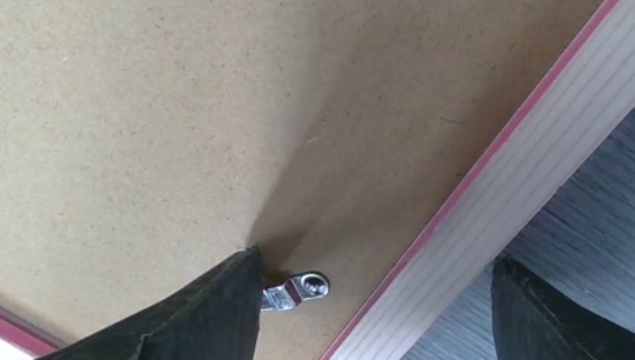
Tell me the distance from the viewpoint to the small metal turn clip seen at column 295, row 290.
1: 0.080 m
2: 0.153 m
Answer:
2
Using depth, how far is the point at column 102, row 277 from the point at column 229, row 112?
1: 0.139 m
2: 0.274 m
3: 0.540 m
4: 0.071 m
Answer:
4
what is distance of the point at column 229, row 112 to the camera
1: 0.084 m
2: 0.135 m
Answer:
2
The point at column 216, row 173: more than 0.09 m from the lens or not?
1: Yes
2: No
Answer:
1
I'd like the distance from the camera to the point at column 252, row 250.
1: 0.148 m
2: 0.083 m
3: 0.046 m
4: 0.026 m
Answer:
1
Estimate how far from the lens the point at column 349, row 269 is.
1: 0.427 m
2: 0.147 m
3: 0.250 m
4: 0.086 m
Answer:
2
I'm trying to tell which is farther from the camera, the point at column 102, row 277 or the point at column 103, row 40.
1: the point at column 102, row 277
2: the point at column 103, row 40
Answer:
1
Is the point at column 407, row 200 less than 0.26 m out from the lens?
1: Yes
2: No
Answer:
1
